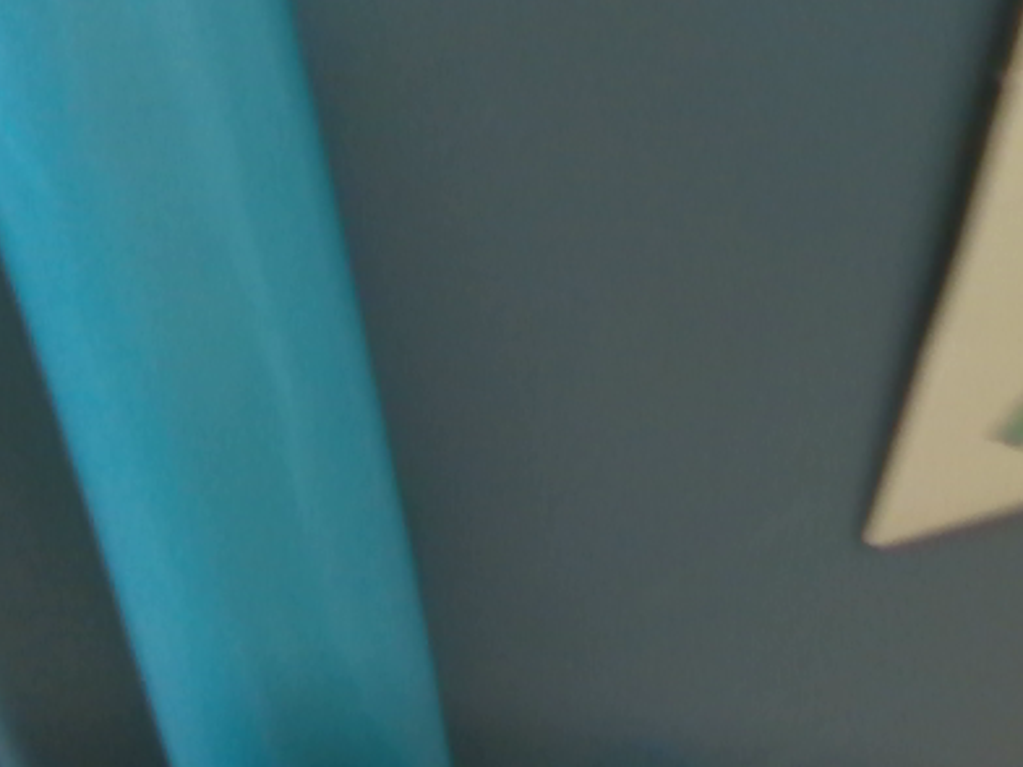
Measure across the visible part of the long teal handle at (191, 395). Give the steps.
Real size ≈ 1.9 cm
Edges: (65, 434), (365, 344)
Apparent size = √((365 - 65)² + (434 - 344)²) = 313 px
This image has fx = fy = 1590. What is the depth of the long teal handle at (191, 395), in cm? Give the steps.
Depth = focal length × real size / apparent size = 1590 × 1.9 / 313 = 9.7 cm
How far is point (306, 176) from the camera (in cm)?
9.4
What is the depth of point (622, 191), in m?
0.121
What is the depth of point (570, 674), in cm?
15.0
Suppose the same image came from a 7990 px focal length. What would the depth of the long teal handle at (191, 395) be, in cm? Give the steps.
Depth = focal length × real size / apparent size = 7990 × 1.9 / 313 = 48.5 cm
